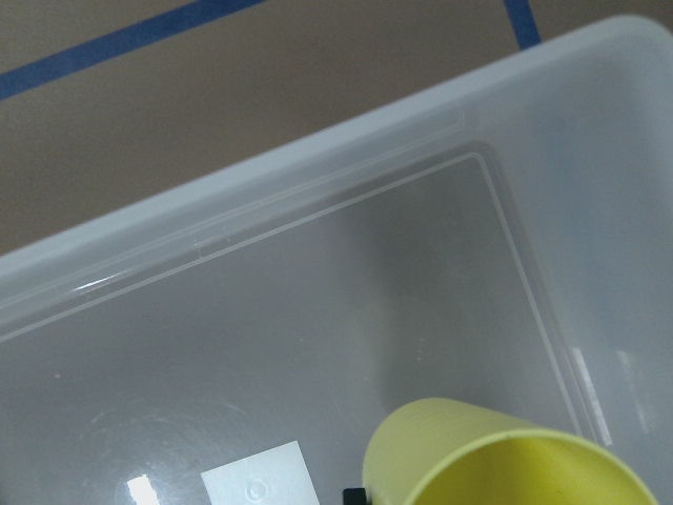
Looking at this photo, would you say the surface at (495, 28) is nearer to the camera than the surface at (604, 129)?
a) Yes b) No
b) No
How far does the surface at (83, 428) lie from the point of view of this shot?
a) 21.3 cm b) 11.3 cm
a) 21.3 cm
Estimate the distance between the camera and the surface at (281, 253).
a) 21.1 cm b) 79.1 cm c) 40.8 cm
a) 21.1 cm
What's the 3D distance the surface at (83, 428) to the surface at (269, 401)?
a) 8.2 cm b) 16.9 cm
a) 8.2 cm
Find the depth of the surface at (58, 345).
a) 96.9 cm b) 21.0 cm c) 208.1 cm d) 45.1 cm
b) 21.0 cm
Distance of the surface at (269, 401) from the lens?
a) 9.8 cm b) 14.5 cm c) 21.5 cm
c) 21.5 cm
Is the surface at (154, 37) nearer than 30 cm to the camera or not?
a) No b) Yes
b) Yes
